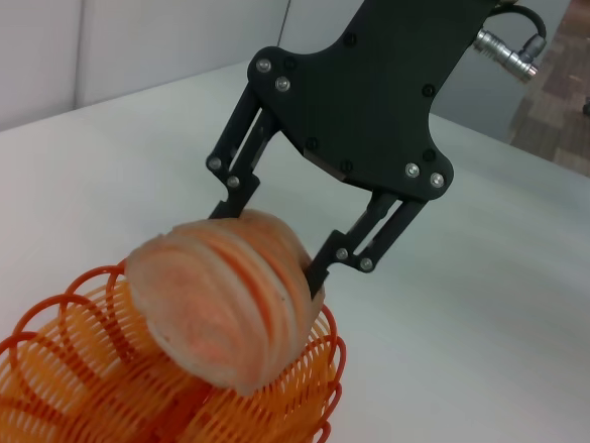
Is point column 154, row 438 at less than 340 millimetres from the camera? yes
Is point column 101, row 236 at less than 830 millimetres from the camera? yes
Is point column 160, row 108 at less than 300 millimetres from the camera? no
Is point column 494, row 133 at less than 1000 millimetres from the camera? yes
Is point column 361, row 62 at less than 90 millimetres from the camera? no
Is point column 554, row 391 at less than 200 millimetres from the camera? no
